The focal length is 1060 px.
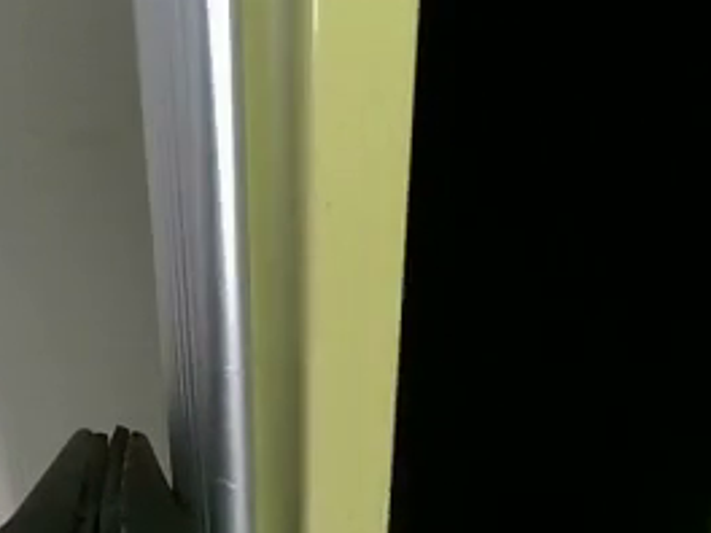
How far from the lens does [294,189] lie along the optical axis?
0.303ft

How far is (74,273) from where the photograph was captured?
173mm

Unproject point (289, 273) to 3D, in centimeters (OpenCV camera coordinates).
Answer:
(-0.6, 0.1, 9.6)

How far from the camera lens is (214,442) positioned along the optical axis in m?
0.11

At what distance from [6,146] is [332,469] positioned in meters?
0.08

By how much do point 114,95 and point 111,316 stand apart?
0.04 m

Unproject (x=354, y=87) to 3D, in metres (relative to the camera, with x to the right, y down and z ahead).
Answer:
(0.000, -0.015, 0.090)

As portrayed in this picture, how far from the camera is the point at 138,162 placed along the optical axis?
0.17 metres

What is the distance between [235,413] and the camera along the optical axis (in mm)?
104

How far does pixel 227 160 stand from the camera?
9.4 cm

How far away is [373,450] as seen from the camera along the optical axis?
0.11 meters

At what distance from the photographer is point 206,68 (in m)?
0.09

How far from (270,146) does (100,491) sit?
0.152ft

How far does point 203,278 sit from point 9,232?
75 millimetres

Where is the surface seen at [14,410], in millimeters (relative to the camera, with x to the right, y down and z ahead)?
(-59, 25, 177)

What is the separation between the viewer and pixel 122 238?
175 mm
